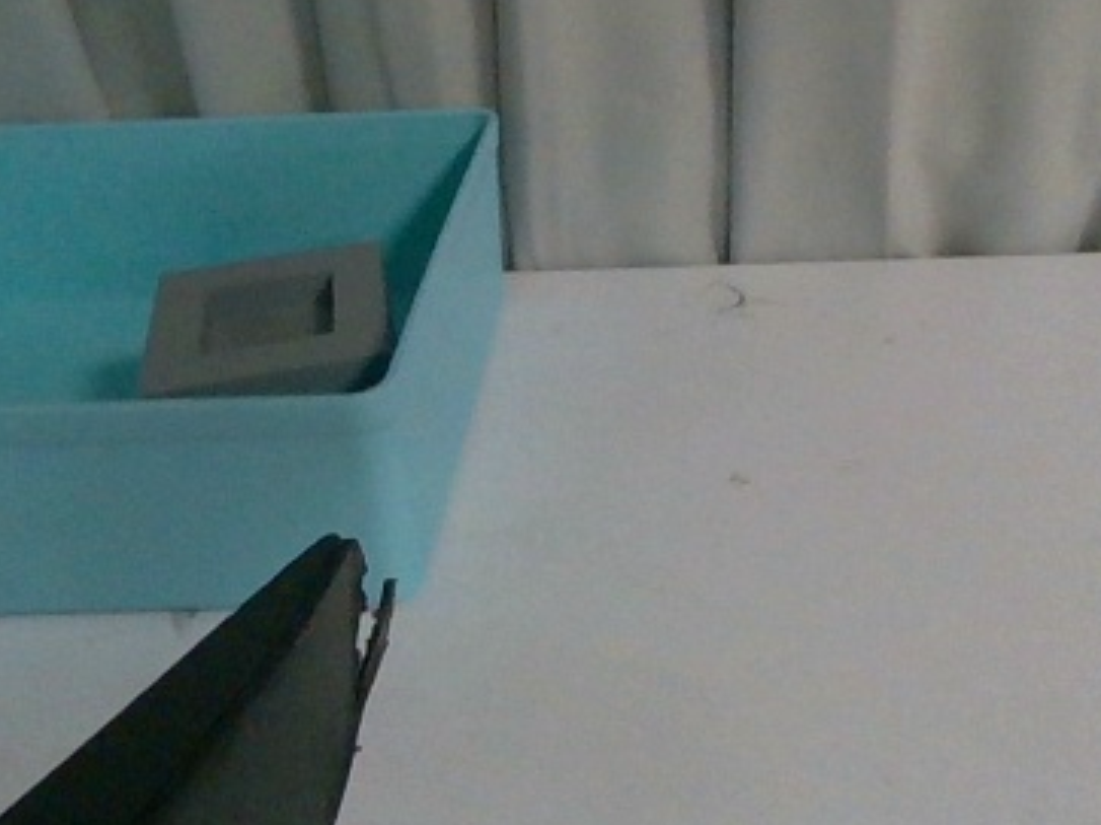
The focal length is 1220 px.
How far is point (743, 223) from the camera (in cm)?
64.6
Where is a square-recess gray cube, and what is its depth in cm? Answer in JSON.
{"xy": [290, 321], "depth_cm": 48.1}
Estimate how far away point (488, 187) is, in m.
0.575
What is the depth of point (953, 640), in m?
0.437
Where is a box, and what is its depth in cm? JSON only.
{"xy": [13, 296], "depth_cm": 63.2}
